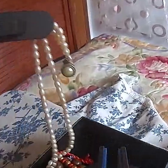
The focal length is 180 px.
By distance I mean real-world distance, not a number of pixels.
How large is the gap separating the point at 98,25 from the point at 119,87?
5.515ft

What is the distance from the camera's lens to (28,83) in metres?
0.919

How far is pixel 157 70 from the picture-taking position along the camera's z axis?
98.2 cm

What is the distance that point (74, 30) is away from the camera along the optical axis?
1362 mm

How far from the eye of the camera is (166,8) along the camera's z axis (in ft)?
5.427

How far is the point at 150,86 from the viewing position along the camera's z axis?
2.827ft

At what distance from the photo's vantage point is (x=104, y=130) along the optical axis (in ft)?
0.732

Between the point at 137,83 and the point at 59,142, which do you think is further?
the point at 137,83

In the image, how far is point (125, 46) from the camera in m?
1.268

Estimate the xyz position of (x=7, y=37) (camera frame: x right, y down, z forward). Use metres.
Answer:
(-0.045, -0.027, 0.098)

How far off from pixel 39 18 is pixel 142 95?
76.2 centimetres

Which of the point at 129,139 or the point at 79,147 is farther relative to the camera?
the point at 79,147

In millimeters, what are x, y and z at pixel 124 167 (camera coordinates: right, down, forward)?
(21, 45, 90)

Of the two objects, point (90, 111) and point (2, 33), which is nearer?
point (2, 33)

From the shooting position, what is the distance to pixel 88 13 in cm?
227.2

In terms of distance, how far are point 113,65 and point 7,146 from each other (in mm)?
887

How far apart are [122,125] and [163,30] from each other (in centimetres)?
154.2
